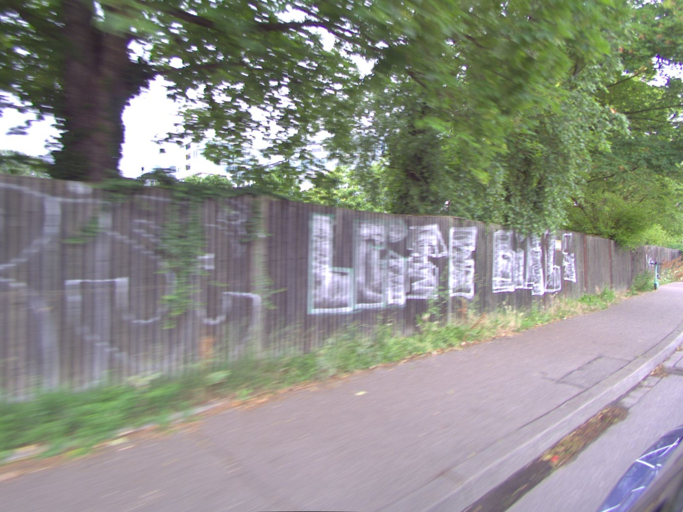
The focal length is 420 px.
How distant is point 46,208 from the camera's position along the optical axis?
338 cm

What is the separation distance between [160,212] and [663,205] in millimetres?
16733

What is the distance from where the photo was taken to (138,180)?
12.6ft

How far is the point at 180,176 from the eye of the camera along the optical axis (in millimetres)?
4323

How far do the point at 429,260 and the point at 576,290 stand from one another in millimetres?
7302

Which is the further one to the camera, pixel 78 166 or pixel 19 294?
pixel 78 166

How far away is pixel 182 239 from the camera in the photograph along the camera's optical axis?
13.4 ft

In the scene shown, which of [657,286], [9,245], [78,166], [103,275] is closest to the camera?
[9,245]

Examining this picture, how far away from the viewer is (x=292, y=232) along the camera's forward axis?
205 inches

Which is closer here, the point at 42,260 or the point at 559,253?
the point at 42,260

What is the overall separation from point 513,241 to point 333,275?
5.21 m

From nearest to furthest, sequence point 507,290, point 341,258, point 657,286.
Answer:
point 341,258 < point 507,290 < point 657,286

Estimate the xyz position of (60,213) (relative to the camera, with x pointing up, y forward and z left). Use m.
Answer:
(0.35, 3.45, 2.41)

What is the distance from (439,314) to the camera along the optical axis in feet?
23.9

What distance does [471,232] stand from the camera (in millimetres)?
8148

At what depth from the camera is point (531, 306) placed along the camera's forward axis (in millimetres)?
9701

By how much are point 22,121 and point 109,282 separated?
9.20 ft

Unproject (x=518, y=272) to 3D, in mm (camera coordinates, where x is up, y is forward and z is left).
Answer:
(-340, 9464, -3779)

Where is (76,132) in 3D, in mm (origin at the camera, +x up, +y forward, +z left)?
(1339, 4552, 2990)

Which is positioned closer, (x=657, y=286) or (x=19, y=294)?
(x=19, y=294)

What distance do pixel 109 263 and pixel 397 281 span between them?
416cm

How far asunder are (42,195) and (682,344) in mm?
9645

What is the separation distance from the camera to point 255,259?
4.65 metres
